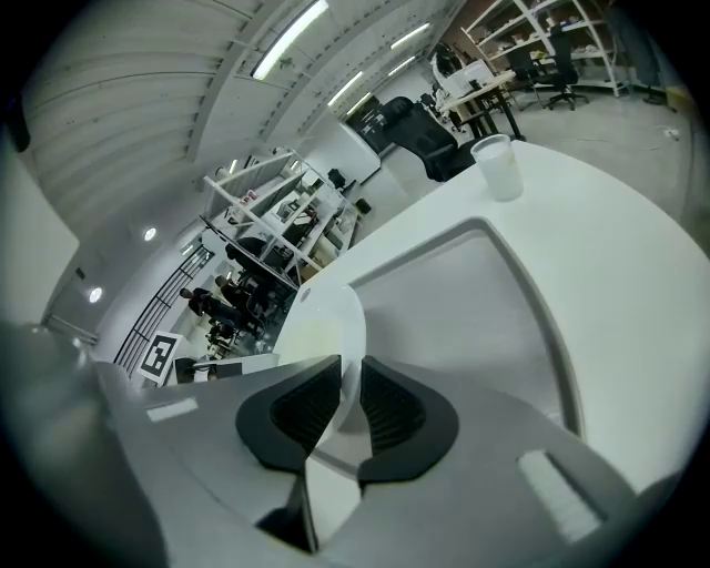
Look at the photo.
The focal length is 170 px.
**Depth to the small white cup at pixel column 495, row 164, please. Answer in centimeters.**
Estimated at 13.1 centimeters.

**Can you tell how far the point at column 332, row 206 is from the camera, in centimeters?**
Estimated at 234.5 centimeters.

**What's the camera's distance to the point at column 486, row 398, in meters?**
About 0.073 meters from the camera.

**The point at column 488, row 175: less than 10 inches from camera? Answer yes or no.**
Yes

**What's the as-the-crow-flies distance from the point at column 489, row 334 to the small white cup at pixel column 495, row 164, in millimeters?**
About 180 millimeters apart.

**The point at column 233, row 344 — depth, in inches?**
The point at column 233, row 344 sits about 167.1 inches away.

